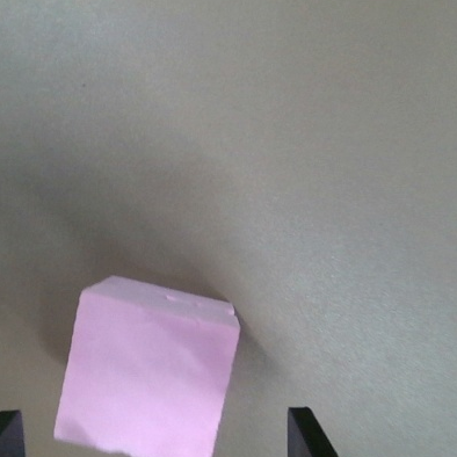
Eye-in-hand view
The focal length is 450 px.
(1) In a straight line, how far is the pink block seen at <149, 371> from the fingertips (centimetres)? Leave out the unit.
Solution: 1.6
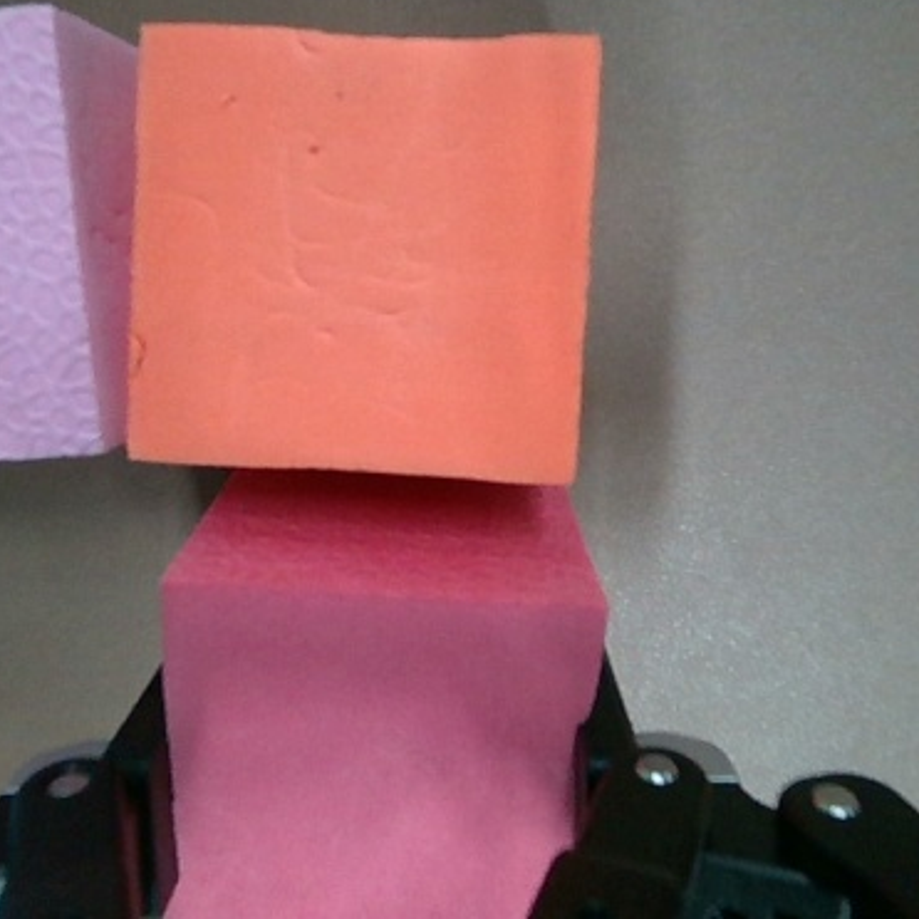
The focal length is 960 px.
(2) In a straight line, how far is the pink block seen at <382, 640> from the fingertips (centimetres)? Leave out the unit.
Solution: 5.0
